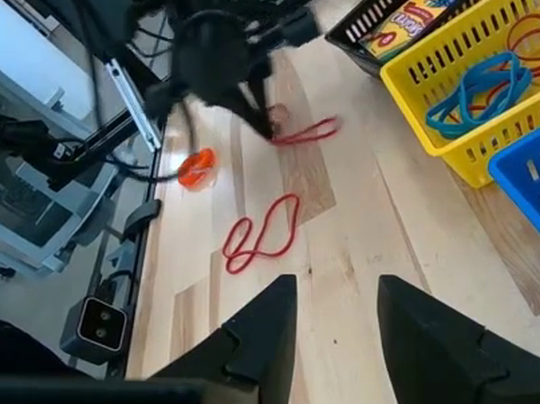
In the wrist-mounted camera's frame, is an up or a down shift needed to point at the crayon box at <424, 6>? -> up
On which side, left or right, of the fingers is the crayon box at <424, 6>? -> right
